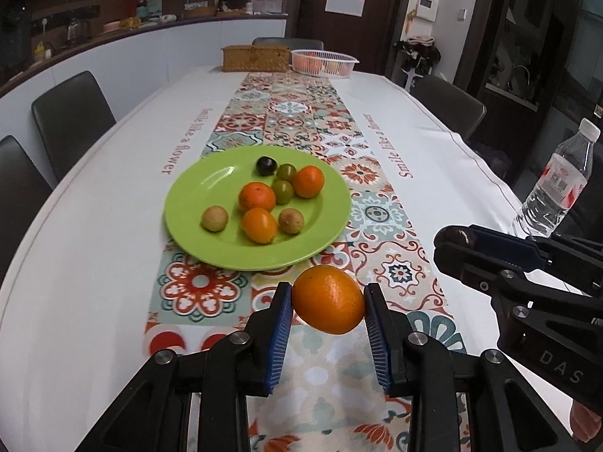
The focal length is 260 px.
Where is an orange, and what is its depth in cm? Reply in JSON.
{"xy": [327, 298], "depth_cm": 10.6}
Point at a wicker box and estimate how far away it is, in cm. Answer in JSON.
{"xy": [238, 57], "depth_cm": 78.5}
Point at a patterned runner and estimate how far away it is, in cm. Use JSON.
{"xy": [330, 428], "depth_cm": 14.8}
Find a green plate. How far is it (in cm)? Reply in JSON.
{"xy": [215, 182], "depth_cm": 31.4}
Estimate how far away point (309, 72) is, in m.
0.827
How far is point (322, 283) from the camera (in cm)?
10.9
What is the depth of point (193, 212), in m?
0.266
